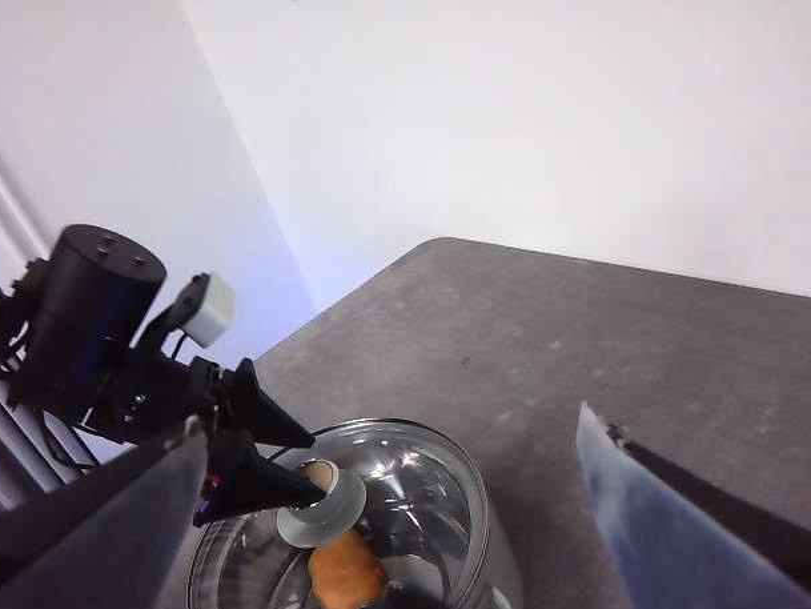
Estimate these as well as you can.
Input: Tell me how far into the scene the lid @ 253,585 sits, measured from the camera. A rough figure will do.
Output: 53 millimeters
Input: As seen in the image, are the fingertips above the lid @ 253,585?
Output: Yes
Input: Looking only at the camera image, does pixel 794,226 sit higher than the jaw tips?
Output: Yes
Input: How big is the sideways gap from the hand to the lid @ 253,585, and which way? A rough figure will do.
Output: Left: 13 millimeters
